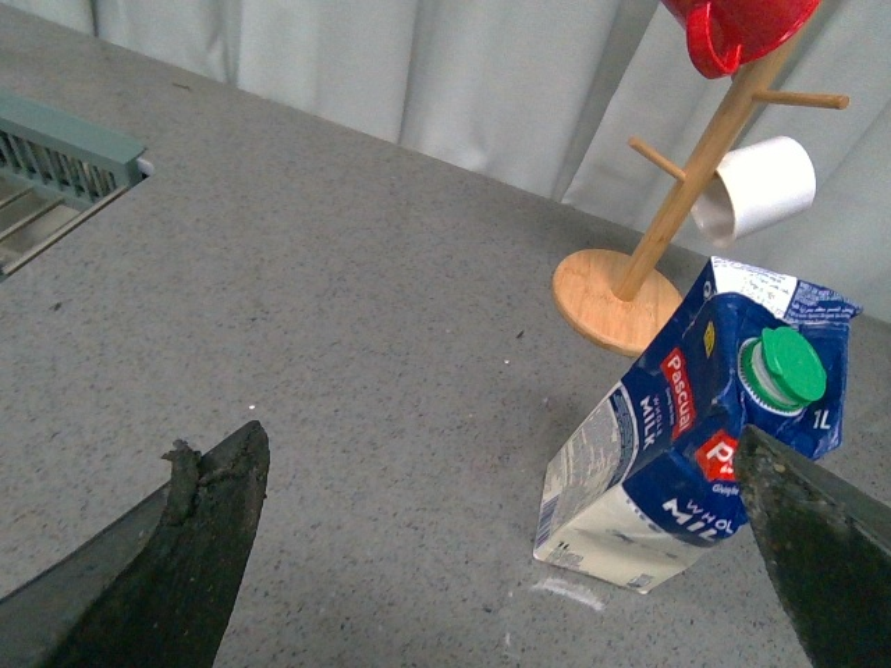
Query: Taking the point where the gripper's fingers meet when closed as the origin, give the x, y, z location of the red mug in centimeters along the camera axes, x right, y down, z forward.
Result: (15.2, -19.4, 21.0)
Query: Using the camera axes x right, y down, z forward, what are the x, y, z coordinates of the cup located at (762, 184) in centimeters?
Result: (23.6, -11.9, 41.2)
